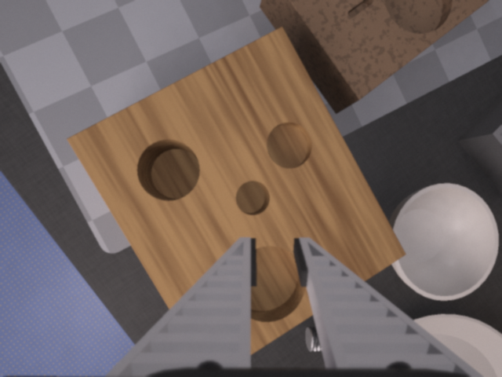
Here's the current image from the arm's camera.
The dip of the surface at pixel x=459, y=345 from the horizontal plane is 0 degrees.
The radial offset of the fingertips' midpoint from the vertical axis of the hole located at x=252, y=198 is 0.7 inches.
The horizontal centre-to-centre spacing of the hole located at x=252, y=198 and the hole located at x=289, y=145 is 1.5 inches.
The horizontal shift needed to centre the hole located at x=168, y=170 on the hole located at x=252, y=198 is 2.0 inches.
